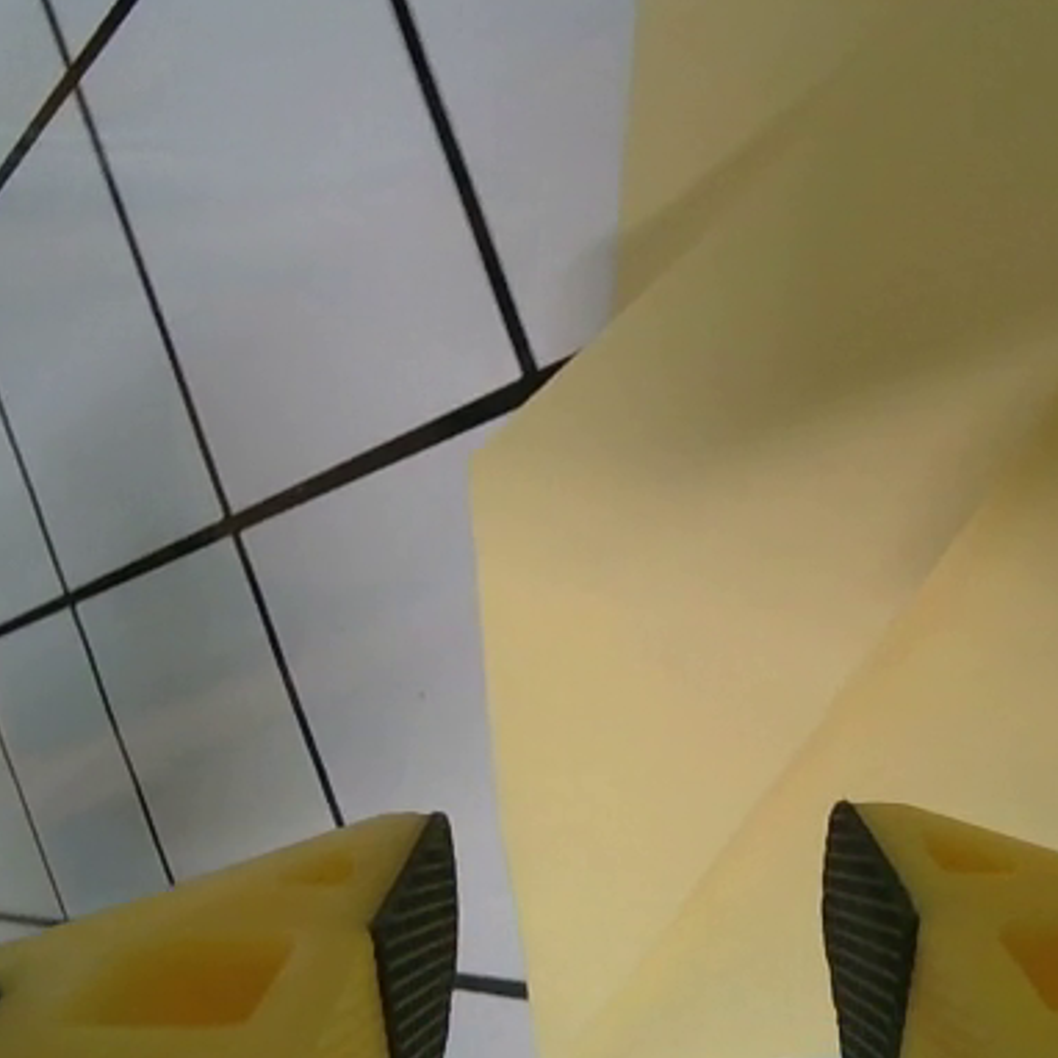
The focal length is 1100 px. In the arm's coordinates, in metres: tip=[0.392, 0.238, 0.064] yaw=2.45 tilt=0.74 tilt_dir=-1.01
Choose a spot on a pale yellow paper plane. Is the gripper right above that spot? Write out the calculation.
Pale yellow paper plane: pixel (945, 505)
Going straight down, the gripper lands at: (917, 666)
Offset right in the picture: about 0.004 m
Offset up in the picture: about 0.022 m
Picture right, in the arm's axes = (cos(yaw), sin(yaw)) = (cos(2.45), sin(2.45)) = (-0.770, 0.638)
Picture up, in the arm's axes = (-sin(yaw), cos(yaw)) = (-0.638, -0.770)
Move = offset right * picture right + offset up * picture up = 0.004 * (-0.770, 0.638) + 0.022 * (-0.638, -0.770) = (-0.017, -0.014) m
Target = tip + move = (0.392, 0.238) + (-0.017, -0.014) = (0.375, 0.224) m
Length of the move = sqrt((-0.017)^2 + (-0.014)^2) = 0.022 m
Lined up (within 0.02 m)? 0.022 >= 0.02, so no
